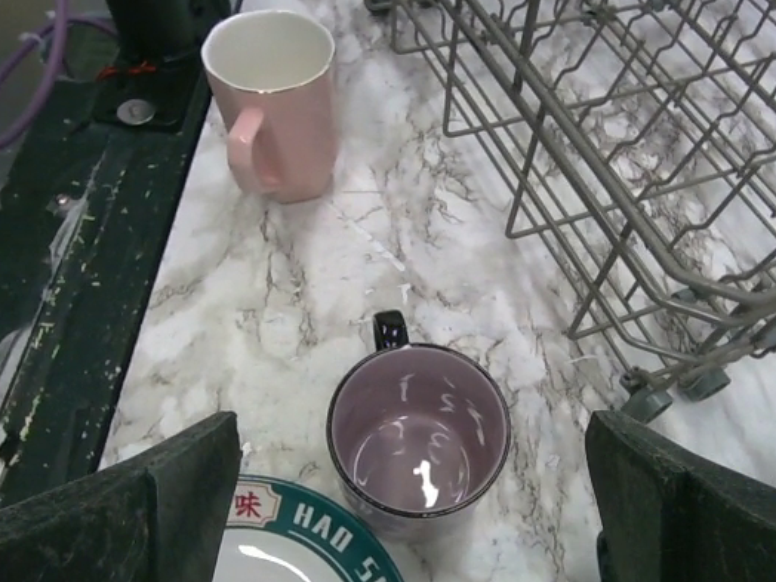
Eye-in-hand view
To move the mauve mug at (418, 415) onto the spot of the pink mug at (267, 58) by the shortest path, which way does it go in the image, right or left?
left

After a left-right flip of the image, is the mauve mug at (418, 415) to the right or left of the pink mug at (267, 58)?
left

